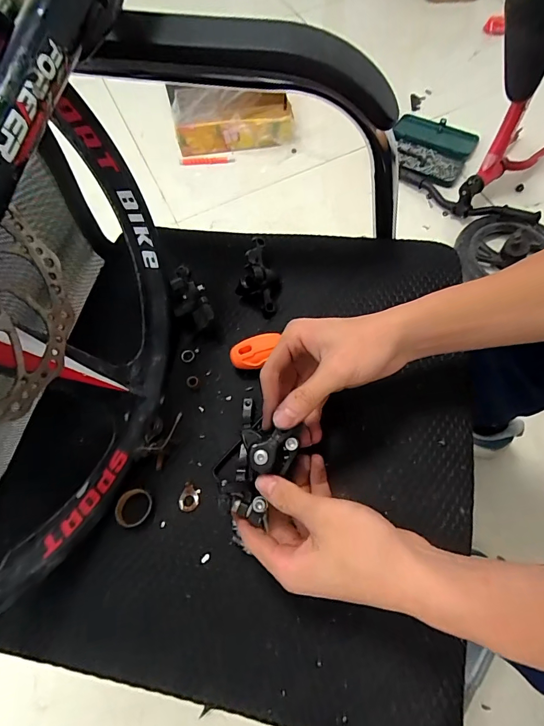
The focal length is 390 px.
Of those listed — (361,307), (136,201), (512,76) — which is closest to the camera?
(136,201)

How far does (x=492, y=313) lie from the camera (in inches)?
11.66

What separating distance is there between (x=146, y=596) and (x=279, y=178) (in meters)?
1.109

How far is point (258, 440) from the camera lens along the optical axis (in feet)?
1.017

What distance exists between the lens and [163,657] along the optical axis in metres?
0.315

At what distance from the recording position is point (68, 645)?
0.332 meters

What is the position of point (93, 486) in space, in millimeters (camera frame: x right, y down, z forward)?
(-159, 110, 362)

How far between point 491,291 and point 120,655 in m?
0.412

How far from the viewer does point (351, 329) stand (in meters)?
0.297

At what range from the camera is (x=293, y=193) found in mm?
1144

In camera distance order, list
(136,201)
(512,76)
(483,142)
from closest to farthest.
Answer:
1. (136,201)
2. (512,76)
3. (483,142)

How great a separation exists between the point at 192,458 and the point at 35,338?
16.7cm

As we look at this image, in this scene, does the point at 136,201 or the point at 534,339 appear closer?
the point at 534,339

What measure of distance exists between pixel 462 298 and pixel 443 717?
30.7 cm

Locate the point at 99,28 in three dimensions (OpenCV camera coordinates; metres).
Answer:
(-0.112, -0.219, 0.262)

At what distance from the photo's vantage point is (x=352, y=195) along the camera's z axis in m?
1.136

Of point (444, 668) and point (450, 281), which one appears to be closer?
point (444, 668)

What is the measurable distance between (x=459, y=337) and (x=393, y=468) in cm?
12.9

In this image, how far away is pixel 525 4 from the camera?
0.678 metres

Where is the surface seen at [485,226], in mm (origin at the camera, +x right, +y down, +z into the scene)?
(544, -346, 964)

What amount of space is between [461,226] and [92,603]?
3.624 feet

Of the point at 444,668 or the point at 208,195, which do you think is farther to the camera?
the point at 208,195

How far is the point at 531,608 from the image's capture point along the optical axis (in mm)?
204
